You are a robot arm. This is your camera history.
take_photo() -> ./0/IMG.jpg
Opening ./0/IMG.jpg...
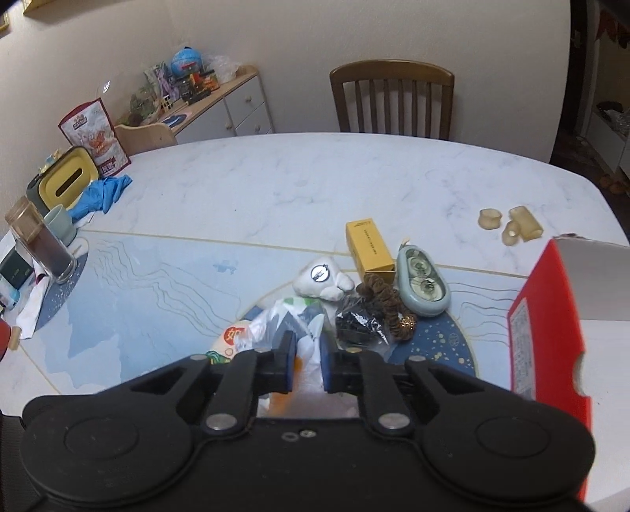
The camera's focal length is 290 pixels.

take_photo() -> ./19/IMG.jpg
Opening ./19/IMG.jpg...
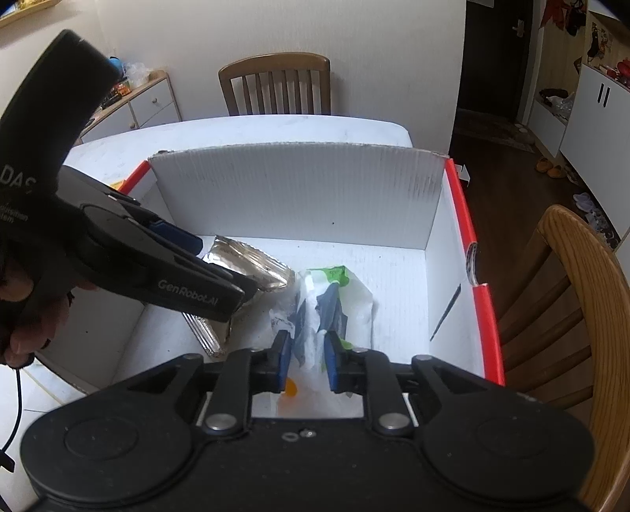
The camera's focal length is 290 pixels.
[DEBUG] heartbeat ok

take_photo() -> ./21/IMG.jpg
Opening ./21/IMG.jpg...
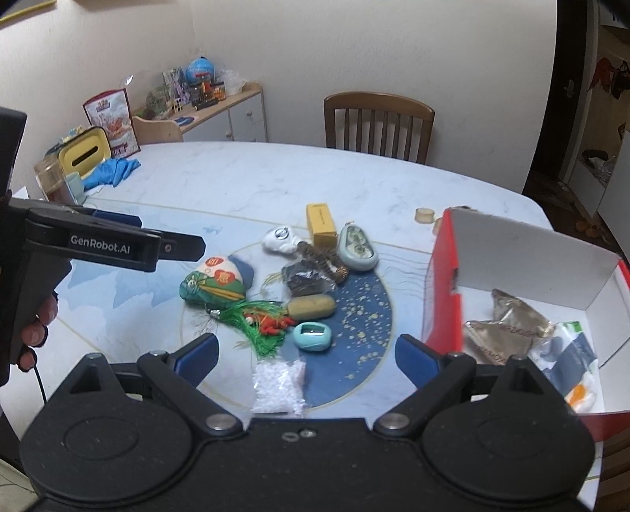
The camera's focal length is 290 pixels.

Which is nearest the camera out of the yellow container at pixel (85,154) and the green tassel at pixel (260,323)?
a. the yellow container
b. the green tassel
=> b
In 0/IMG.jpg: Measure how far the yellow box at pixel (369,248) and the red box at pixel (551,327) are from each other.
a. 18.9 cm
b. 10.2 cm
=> a
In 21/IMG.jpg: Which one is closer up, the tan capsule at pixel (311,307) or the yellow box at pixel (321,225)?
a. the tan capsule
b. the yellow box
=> a
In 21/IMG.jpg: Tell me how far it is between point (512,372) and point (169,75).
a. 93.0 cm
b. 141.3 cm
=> b
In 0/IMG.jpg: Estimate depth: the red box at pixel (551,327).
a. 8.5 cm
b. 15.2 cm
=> b
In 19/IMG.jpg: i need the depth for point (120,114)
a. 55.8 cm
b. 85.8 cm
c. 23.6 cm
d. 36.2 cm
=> b
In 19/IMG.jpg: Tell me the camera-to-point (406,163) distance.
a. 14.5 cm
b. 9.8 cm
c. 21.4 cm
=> c
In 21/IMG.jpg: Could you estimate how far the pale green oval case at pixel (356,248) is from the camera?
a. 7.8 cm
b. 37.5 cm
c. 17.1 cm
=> b
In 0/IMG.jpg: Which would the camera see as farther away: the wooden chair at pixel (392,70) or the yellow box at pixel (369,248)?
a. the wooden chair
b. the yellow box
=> a
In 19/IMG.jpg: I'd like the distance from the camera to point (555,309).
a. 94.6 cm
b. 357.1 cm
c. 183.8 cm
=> a
